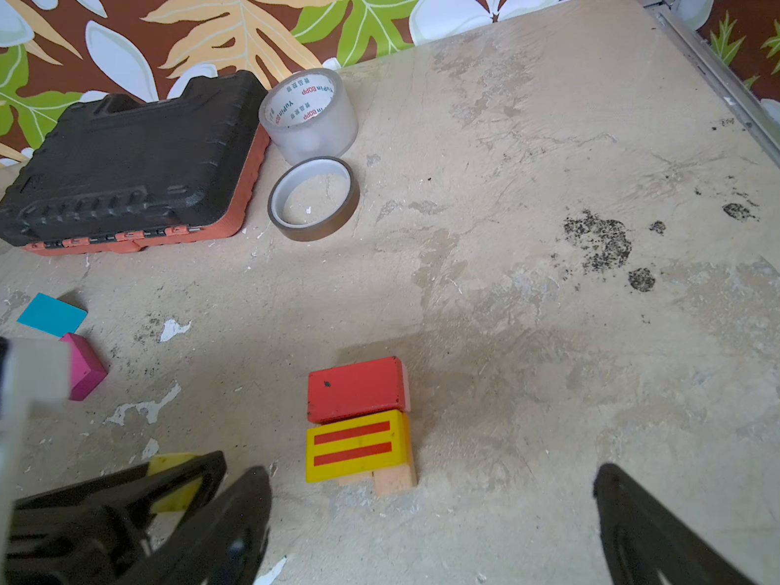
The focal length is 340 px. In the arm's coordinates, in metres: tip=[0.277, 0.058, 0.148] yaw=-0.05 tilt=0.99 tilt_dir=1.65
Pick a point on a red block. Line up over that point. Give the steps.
Red block: at (363, 388)
Spot straight below the gripper: (469, 490)
Error right in the picture ≈ -0.059 m
Error up in the picture ≈ 0.052 m
Picture right, in the arm's axes = (cos(yaw), sin(yaw)) = (cos(-0.05), sin(-0.05)) = (0.999, -0.050)
Picture up, in the arm's axes = (-sin(yaw), cos(yaw)) = (0.050, 0.999)
Move = error right × picture right + error up × picture up = -0.059 × (0.999, -0.050) + 0.052 × (0.050, 0.999) = (-0.056, 0.055) m
New position = tip + move = (0.277, 0.058) + (-0.056, 0.055) = (0.221, 0.113) m
Length of the move = √((-0.056)² + 0.055²) = 0.078 m
Lined up before the move (within 0.02 m)? 0.078 ≥ 0.02, so no
